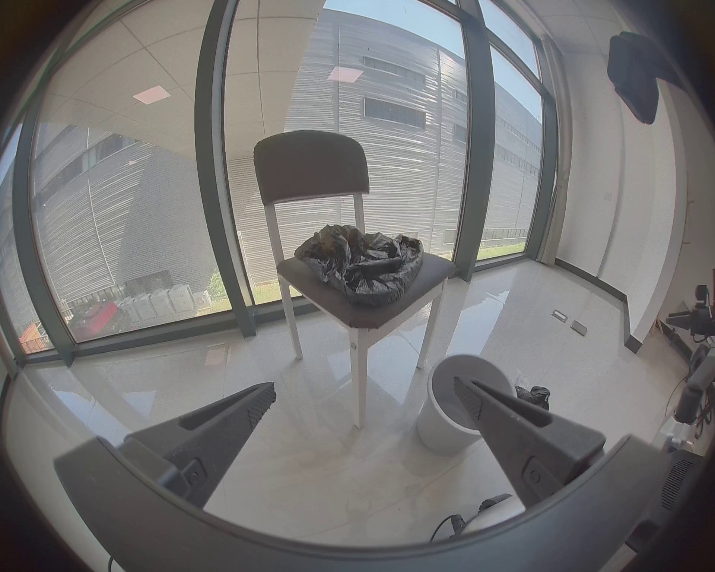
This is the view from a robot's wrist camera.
<question>Checking: how far is the spot at pixel (272, 447) from my camera right now? Answer in a sentence.</question>
<answer>The depth is 17 inches.</answer>
<question>Tell me the distance from the camera to the spot at pixel (202, 238). Answer in a sentence.</question>
<answer>It's 28 inches away.</answer>
<question>Is the distance from the camera to the spot at pixel (368, 371) smaller than the distance from the camera to the spot at pixel (405, 314)? Return a boolean.</question>
<answer>false</answer>
<question>Report the point-to-point distance between the spot at pixel (202, 238) and the spot at pixel (441, 451). Tell me briefly.</question>
<answer>Just about 47 inches.</answer>
<question>What depth would a depth sensor at the camera report for the spot at pixel (363, 276)? Answer in a sentence.</question>
<answer>The spot at pixel (363, 276) sits about 14 inches away.</answer>
